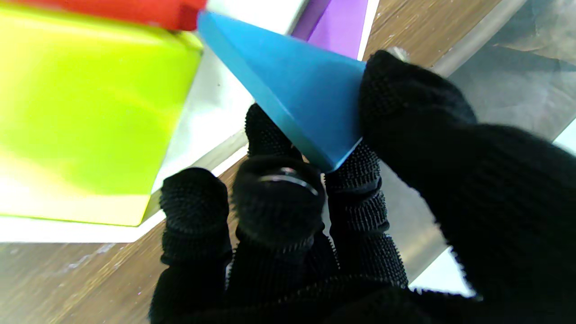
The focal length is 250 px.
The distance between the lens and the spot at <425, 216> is 36.6 cm.
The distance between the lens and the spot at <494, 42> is 38.0 cm.
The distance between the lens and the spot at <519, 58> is 37.1 cm.
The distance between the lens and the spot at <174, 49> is 6.1 cm.
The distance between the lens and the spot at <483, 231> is 5.0 cm.
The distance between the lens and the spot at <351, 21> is 11.4 cm.
